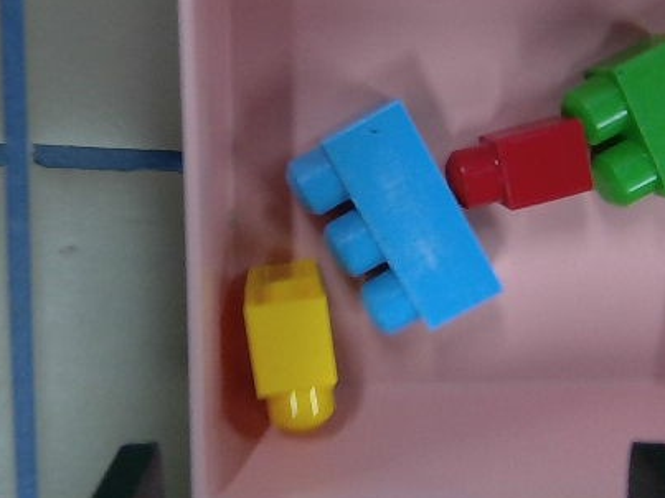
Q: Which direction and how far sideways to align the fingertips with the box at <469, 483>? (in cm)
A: Right: 3.5 centimetres
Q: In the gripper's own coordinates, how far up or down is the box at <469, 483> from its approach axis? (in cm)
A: Down: 7.2 centimetres
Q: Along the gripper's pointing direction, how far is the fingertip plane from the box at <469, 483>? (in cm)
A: 12.3 centimetres
